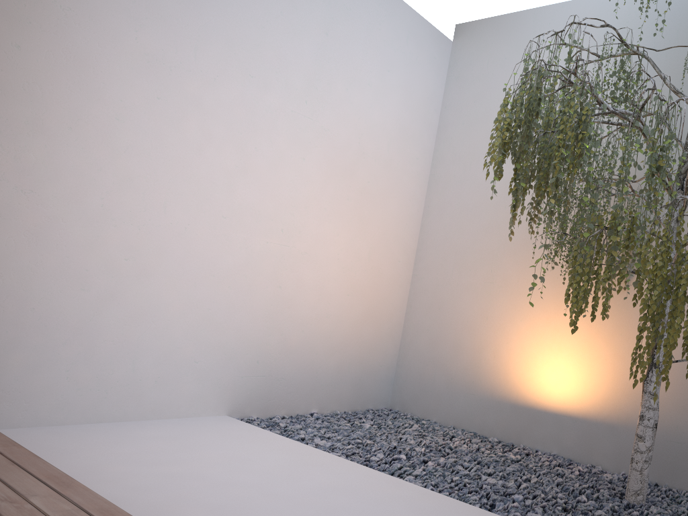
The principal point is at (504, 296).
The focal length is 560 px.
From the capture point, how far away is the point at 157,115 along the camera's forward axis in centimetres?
303

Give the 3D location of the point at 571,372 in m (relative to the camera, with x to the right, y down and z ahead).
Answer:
(0.49, 0.53, 3.95)

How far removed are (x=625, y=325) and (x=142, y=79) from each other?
315cm

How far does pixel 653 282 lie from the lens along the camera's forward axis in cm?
209

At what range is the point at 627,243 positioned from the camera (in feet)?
7.97

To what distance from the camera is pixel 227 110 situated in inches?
132

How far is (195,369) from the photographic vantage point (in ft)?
11.0

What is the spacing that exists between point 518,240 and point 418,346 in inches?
48.6

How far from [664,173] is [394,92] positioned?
289cm

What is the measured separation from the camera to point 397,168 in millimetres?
4569

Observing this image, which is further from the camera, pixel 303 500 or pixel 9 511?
pixel 303 500

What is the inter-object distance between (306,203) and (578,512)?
2682 mm

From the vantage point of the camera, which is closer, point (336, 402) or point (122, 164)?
point (122, 164)

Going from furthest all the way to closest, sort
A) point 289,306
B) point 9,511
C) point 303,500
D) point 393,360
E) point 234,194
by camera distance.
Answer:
point 393,360 > point 289,306 > point 234,194 > point 303,500 > point 9,511

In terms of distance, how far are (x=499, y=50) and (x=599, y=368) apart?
2.75 meters

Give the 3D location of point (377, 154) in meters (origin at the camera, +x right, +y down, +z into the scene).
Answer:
(-0.99, -1.10, 4.38)

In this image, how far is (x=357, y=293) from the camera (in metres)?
4.36

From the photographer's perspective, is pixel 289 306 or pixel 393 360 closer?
pixel 289 306

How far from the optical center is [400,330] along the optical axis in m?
4.81

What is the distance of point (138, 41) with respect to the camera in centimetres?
292

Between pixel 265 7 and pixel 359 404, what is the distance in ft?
9.37

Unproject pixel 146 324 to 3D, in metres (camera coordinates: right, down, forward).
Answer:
(-1.95, 0.16, 3.10)

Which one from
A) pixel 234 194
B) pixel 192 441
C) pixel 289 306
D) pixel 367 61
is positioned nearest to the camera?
pixel 192 441
